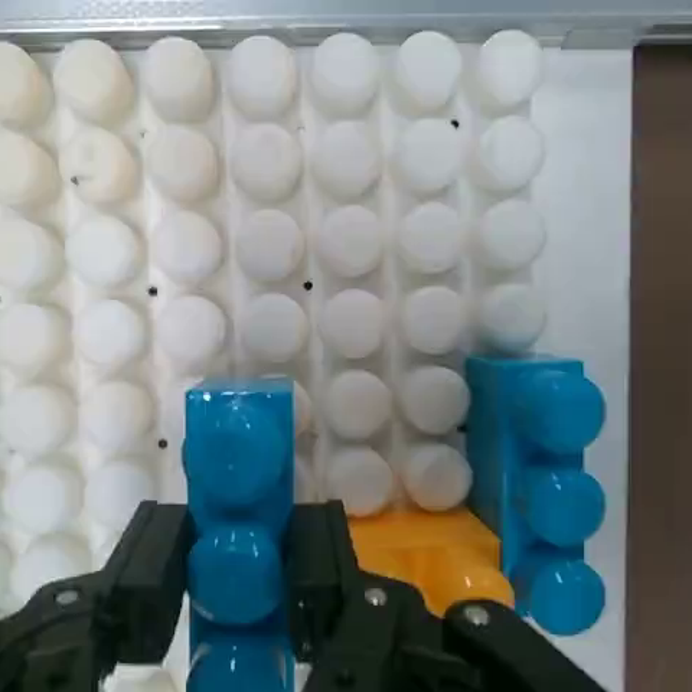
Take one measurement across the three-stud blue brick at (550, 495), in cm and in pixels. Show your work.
Actual span ≈ 5.0 cm
Endpoints: (470, 495), (603, 495)
Span in pixels = 603 − 470 = 133 px
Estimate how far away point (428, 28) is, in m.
0.213
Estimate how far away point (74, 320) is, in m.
0.216
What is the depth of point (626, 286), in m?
0.242
